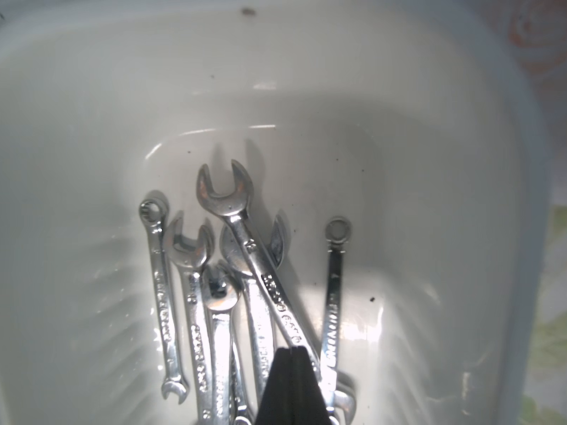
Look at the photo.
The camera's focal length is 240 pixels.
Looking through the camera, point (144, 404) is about 13.8 cm away.
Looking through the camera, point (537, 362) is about 12.0 cm away.
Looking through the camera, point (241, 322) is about 13.3 cm away.
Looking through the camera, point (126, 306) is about 12.8 cm away.
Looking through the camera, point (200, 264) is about 12.6 cm away.
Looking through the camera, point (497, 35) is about 10.4 cm away.
